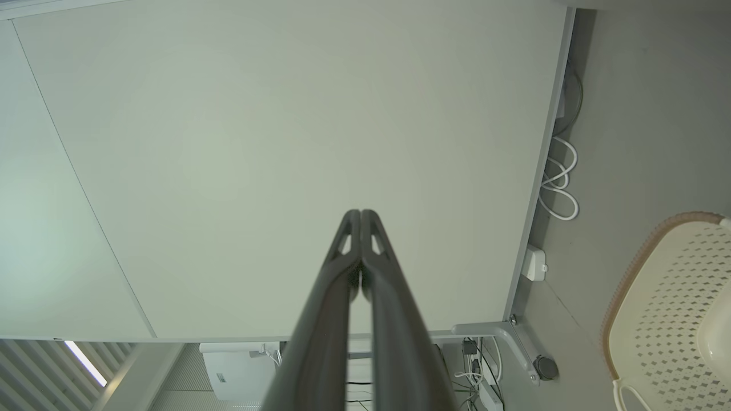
Tell me the distance from the viewpoint to the surface at x=667, y=124. (Unit: m) Tell me briefly.
That's 0.434 m.
Tell me the distance from the viewpoint to the surface at x=550, y=386. (Unit: m) Tell me briefly.
That's 0.785 m.
Tell me the distance from the viewpoint to the surface at x=420, y=166. (Unit: m) Tell me briefly.
That's 0.676 m.
Tell me the distance from the viewpoint to the surface at x=121, y=210. (Unit: m) Tell me briefly.
That's 0.711 m.
Tell me the distance from the viewpoint to the surface at x=611, y=328. (Unit: m) Tell me briefly.
That's 0.396 m.
Tell me the distance from the viewpoint to the surface at x=320, y=197. (Unit: m) Tell me briefly.
That's 0.706 m.
